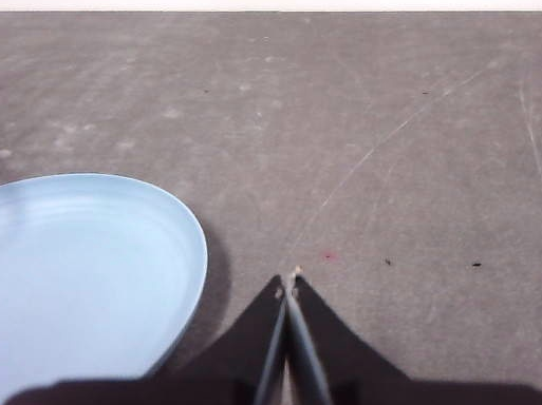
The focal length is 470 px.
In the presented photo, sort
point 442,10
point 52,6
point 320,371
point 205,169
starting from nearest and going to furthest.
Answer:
point 320,371
point 205,169
point 442,10
point 52,6

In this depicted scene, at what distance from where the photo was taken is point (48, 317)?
0.878 ft

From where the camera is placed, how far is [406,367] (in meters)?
0.235

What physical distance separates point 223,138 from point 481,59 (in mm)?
324

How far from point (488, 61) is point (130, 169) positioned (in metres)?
0.408

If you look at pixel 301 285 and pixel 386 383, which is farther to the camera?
pixel 301 285

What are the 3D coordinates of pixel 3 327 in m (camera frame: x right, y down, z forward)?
(-0.144, 0.067, 0.263)

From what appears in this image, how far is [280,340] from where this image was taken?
0.107m

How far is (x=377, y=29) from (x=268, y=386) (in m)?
0.622

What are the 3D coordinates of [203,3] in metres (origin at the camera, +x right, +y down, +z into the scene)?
(-0.103, -0.304, 0.729)

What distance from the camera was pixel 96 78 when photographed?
0.535 meters

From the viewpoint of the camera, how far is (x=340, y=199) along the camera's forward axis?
1.123 feet

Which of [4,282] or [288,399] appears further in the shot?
[4,282]

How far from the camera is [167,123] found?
44.4 cm

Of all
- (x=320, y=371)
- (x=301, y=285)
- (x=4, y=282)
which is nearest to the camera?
(x=320, y=371)

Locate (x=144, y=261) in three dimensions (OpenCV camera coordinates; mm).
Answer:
(-78, 36, 299)

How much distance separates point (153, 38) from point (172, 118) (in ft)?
0.776

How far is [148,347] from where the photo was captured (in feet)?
0.816

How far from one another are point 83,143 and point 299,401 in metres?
0.372

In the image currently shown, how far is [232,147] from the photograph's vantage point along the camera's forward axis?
0.406 m

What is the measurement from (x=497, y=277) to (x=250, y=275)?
0.145m

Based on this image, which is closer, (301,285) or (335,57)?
(301,285)

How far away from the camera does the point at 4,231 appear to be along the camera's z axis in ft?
1.054
